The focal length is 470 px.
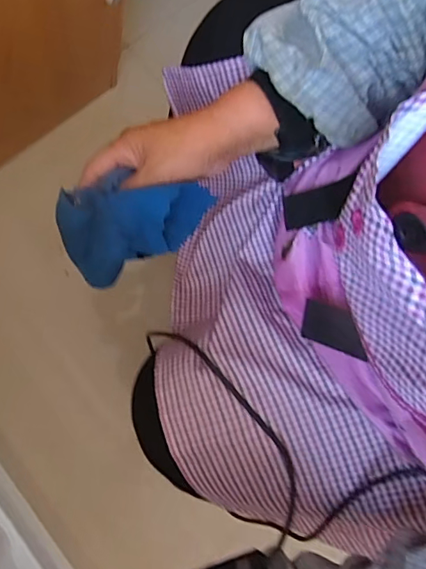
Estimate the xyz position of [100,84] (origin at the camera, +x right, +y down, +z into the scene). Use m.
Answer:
(-0.214, -0.381, 0.824)

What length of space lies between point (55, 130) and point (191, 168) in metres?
0.602

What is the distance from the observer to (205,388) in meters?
0.443

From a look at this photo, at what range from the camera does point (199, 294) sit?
547mm

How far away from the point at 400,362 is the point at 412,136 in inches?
4.86

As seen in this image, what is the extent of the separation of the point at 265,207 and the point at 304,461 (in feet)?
0.771

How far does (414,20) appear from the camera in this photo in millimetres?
326

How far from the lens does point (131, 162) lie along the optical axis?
0.384 m

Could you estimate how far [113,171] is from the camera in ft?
1.267

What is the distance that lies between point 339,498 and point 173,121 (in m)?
0.337

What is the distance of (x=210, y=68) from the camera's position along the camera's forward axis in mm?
435

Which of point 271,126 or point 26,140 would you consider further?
point 26,140

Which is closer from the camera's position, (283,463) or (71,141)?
(283,463)

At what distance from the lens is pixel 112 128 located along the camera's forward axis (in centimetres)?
91.1

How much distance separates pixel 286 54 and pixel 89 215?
0.641ft

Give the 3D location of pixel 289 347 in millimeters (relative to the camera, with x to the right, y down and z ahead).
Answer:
(62, 51, 453)

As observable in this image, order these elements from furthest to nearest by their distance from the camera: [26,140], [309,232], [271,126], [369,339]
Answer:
[26,140], [309,232], [271,126], [369,339]

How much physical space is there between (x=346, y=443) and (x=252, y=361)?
94 millimetres

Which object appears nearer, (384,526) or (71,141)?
(384,526)

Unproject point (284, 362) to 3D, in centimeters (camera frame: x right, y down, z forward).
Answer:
(5.7, 6.3, 44.8)

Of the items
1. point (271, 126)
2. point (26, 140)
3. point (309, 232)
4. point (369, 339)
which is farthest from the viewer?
point (26, 140)

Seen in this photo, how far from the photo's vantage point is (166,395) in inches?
17.64

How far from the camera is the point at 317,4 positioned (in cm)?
33.4
